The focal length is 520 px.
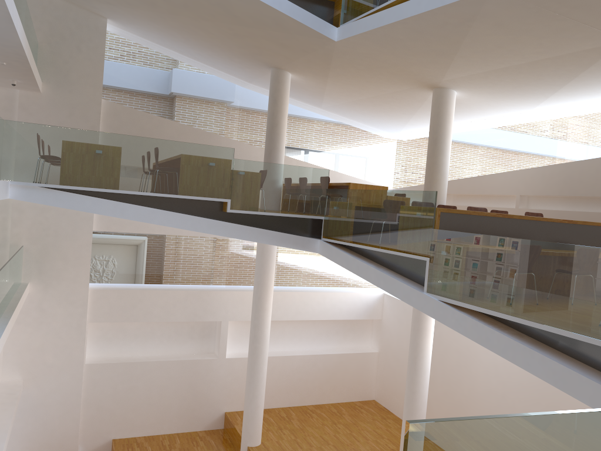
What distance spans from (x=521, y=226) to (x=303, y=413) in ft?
27.3

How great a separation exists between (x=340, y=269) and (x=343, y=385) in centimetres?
312

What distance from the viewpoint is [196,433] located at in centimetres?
1235

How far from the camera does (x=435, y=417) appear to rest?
473 inches

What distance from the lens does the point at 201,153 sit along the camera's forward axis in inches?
300

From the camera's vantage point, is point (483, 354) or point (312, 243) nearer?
point (312, 243)

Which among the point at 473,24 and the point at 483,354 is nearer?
the point at 473,24

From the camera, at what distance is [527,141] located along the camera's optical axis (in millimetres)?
10163

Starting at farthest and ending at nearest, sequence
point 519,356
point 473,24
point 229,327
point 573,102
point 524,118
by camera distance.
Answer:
point 229,327 > point 524,118 > point 573,102 > point 473,24 > point 519,356

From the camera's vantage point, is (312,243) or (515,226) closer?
(515,226)

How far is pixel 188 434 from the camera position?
12.3m

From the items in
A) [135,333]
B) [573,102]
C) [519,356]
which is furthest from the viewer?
[135,333]

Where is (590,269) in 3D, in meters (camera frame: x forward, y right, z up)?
(4.45, 2.48, -0.37)

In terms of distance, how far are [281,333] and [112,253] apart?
474cm

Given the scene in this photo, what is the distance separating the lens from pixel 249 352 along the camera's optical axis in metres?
11.1

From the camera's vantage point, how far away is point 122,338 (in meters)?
12.1

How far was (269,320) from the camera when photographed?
36.2ft

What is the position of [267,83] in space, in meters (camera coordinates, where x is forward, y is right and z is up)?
(12.23, -0.78, 3.33)

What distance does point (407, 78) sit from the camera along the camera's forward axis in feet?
31.0

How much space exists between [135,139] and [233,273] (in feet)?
20.0

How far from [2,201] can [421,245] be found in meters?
8.64

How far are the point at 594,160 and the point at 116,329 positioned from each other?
10335mm

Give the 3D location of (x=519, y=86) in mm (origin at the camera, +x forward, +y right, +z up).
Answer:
(8636, 3627, 2313)
